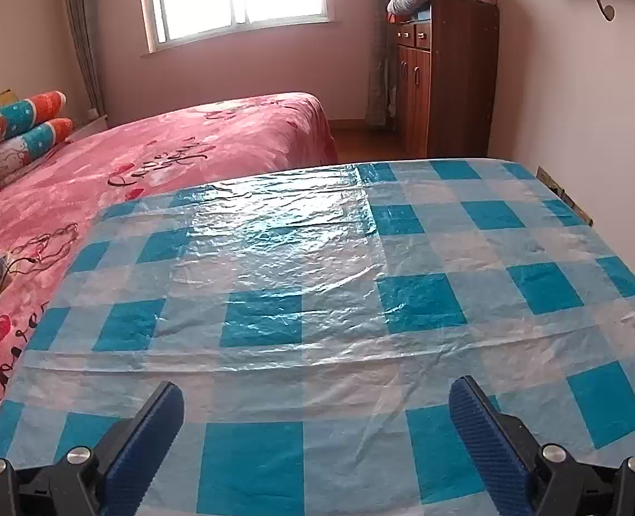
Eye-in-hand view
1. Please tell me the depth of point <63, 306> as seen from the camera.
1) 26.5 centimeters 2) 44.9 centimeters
1)
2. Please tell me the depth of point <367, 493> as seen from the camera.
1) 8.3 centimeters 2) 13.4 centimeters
2)
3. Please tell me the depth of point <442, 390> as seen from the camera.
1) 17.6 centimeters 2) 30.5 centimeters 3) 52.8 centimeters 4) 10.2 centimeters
1)
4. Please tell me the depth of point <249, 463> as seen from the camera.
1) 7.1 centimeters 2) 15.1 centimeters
2)
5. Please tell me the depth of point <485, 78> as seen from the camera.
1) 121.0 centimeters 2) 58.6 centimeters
1)
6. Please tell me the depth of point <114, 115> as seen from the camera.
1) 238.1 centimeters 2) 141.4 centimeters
1)
